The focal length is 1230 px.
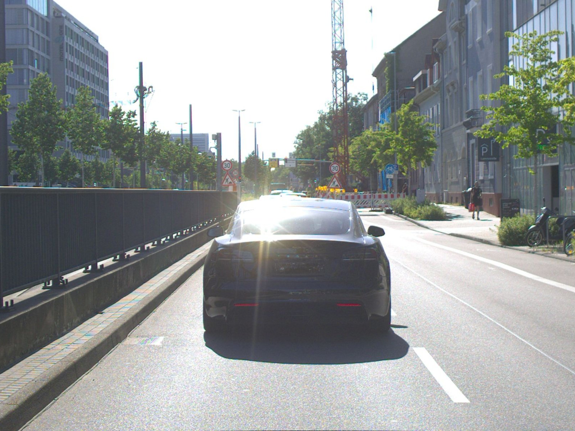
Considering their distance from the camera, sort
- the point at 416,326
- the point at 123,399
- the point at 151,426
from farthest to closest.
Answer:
the point at 416,326 → the point at 123,399 → the point at 151,426

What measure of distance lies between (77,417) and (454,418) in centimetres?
256

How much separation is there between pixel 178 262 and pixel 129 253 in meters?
4.94

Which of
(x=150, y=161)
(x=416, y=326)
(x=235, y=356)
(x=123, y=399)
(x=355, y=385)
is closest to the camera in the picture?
(x=123, y=399)

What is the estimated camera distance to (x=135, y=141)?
66617 mm

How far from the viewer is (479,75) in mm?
73497

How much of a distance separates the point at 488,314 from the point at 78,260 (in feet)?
17.2

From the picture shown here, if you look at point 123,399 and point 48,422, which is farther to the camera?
point 123,399

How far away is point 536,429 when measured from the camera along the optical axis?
797 cm

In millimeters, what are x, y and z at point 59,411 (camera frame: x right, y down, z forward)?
(-1582, 1349, 8568)

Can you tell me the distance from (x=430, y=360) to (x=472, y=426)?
305 cm

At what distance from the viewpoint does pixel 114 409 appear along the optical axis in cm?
874

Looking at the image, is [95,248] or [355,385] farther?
[95,248]

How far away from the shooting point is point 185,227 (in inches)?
988

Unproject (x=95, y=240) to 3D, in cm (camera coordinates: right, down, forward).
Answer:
(-220, 29, 1414)

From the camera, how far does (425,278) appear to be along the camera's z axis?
72.5ft

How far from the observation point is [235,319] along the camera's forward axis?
38.9 feet

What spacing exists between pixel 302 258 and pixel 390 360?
4.36ft

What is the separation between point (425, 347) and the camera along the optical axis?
12.0m

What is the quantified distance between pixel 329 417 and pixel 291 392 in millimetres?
939

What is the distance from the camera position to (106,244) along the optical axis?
14944 mm

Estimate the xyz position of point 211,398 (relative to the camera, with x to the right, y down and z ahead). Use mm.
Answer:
(-570, 1359, 9244)

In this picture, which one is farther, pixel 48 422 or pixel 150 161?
pixel 150 161
